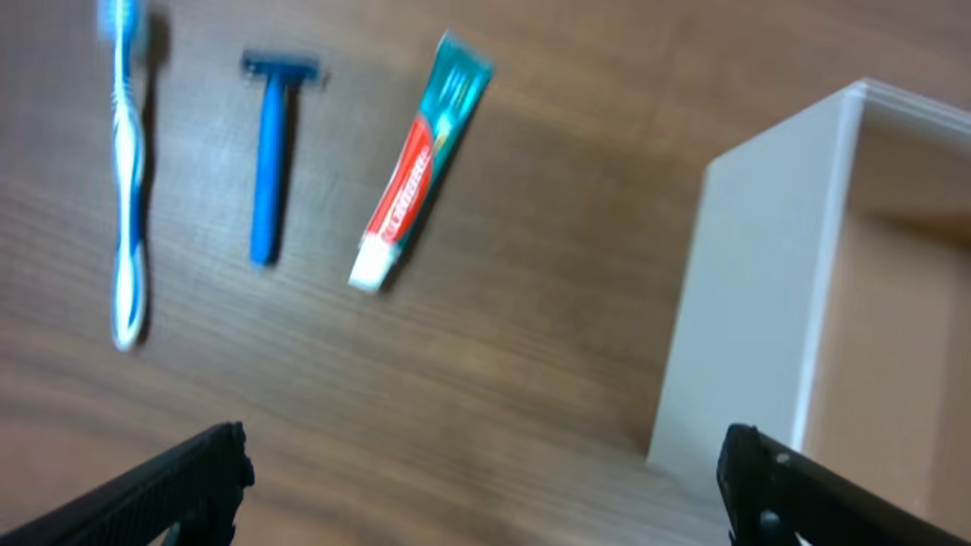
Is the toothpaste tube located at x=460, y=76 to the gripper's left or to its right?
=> left
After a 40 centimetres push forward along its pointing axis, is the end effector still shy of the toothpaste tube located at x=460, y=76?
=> no
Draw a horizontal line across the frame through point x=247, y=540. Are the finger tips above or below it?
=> above
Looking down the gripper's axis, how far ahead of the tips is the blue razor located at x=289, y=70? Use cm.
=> 21.4 centimetres
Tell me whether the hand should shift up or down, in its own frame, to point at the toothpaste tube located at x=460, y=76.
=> up
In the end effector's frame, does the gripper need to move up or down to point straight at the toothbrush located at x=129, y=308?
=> down
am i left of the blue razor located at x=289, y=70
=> no
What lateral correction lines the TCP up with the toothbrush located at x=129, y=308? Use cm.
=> 17.7 centimetres to the left
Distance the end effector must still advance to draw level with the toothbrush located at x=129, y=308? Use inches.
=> 5.5 inches
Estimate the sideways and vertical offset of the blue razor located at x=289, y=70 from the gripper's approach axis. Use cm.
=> 10.6 centimetres to the left; 5.5 centimetres up
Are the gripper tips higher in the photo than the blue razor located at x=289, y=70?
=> no
